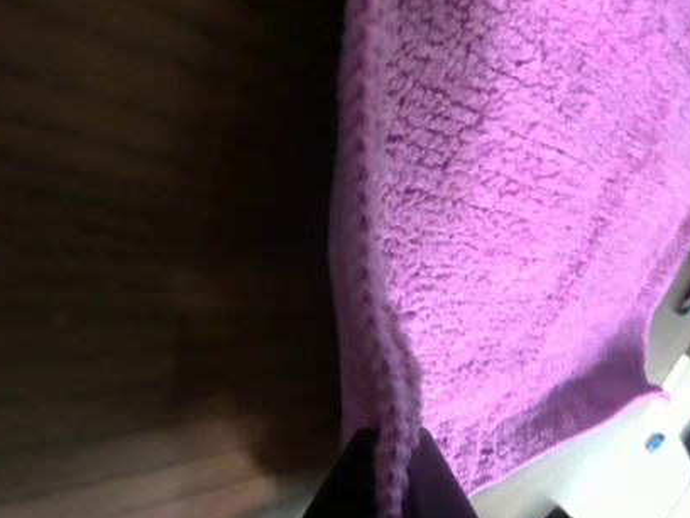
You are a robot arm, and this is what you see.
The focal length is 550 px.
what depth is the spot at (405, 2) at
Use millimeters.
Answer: 72 mm
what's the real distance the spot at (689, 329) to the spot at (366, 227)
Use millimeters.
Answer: 676 mm
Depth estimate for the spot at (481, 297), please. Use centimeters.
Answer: 12.9 cm
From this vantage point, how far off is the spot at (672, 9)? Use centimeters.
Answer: 12.6 cm
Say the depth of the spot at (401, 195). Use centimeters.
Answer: 9.0 cm
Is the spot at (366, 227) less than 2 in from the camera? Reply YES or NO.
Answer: NO
